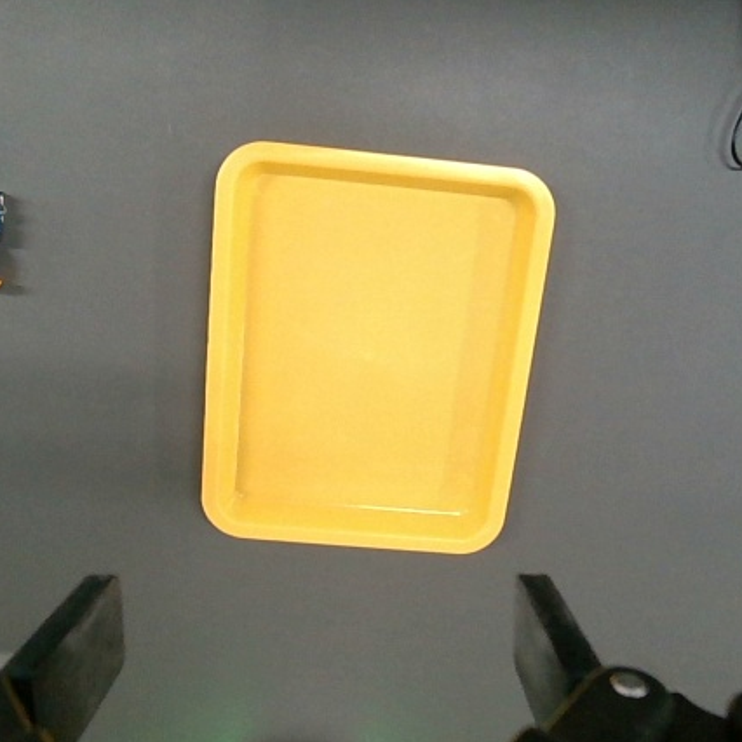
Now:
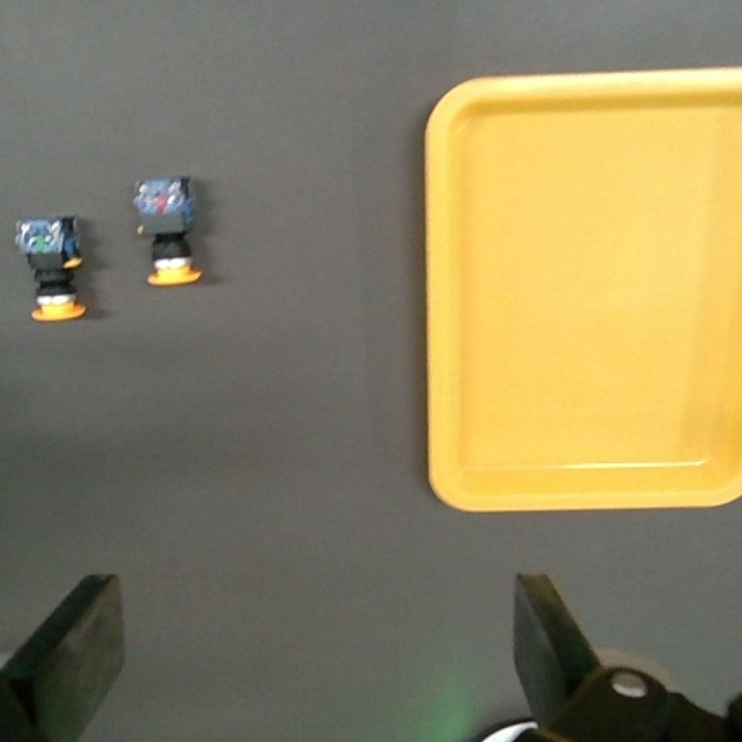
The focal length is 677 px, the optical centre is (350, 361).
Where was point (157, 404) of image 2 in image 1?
out of view
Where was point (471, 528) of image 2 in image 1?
[242, 555]
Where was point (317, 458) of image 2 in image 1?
[101, 473]
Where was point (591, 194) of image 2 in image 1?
[366, 257]
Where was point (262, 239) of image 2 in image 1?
[64, 258]
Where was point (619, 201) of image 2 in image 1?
[390, 266]
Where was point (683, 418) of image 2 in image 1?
[441, 470]
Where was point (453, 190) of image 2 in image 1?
[240, 237]
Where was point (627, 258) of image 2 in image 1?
[396, 318]
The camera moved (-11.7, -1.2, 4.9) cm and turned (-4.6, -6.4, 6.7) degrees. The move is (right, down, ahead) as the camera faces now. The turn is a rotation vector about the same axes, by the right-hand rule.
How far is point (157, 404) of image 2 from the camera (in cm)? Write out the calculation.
Match in image 1: out of view, so can't triangulate
Depth by eye ≈ 57.6 cm
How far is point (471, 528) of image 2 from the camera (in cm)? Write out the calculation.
Match in image 1: (242, 555)
Lens distortion: small
Without the rotation = (242, 555) rotated by (4.6, 6.4, -6.7) degrees = (339, 502)
Parallax in x = 339 - 471 = -132 px
Pixels from centre = 339 - 350 = -11 px
Depth = (focal length × move right - pixels from centre × move ahead) / parallax = (677 × (-11.7) - (-11) × 4.9) / (-132) = (-7920.9 - (-53.9)) / (-132) = -7867 / (-132) = 59.6 cm
